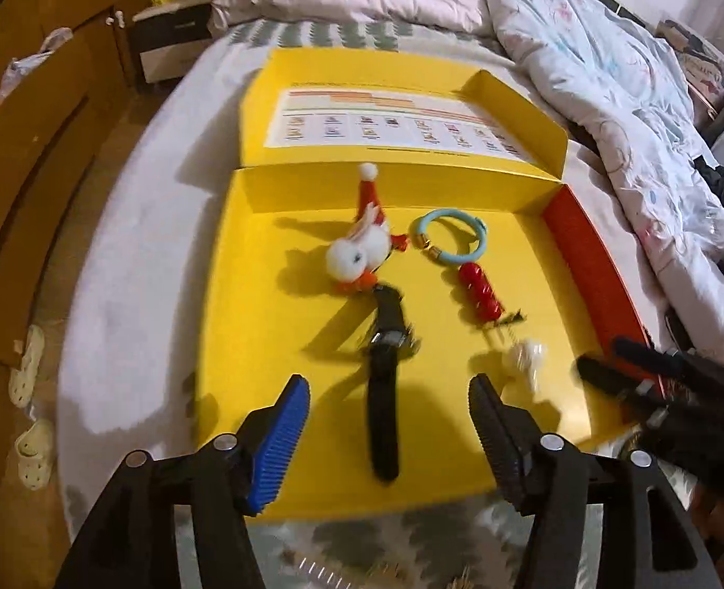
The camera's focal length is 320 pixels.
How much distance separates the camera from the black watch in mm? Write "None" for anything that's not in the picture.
~194 mm
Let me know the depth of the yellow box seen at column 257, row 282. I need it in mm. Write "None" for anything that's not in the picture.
~251 mm
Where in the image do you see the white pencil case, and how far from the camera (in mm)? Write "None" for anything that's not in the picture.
None
